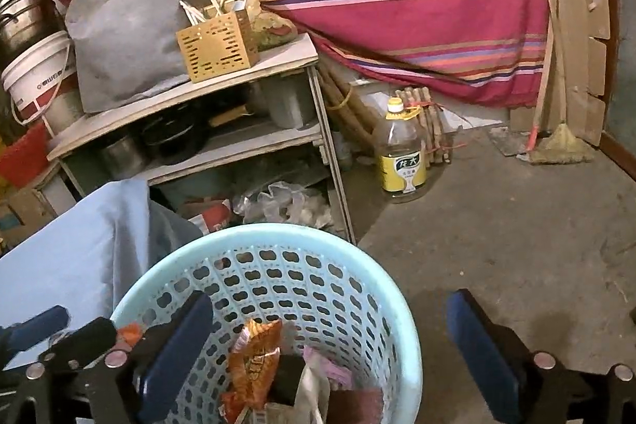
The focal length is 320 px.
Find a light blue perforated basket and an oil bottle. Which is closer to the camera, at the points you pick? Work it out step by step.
Light blue perforated basket: at (337, 303), depth ≈ 29.5 cm
Oil bottle: at (400, 155), depth ≈ 93.9 cm
Depths: 29.5 < 93.9
Closer to the camera: light blue perforated basket
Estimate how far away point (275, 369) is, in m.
0.335
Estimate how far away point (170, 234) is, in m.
0.479
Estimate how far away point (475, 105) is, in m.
1.195
